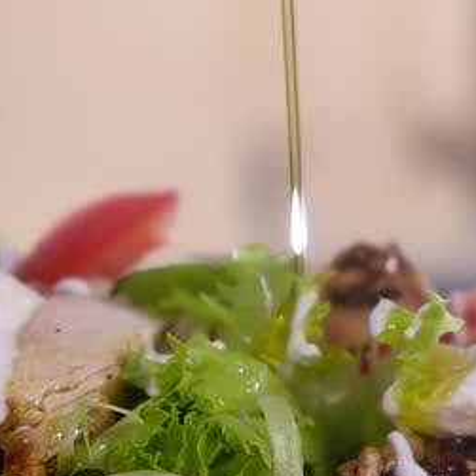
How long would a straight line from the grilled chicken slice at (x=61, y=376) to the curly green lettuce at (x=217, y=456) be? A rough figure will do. 4 cm
